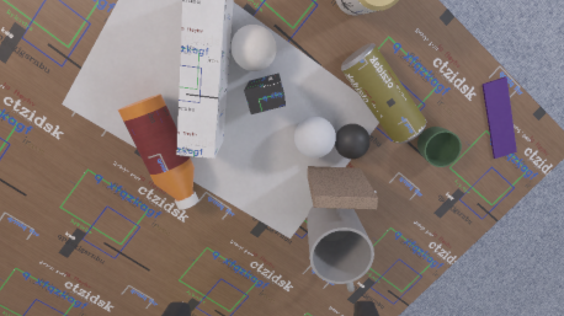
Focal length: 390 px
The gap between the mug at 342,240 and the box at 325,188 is 3.0 cm.
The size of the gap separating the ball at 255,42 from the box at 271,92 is 1.2 cm.
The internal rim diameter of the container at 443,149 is 4.9 cm.
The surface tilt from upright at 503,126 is 90 degrees.
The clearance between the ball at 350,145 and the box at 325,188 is 2.2 cm.
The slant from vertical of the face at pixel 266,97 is 90 degrees.
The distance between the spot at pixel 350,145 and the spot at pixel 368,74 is 9.6 cm.
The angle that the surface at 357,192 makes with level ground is 88 degrees.
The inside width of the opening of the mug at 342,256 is 7.7 cm.
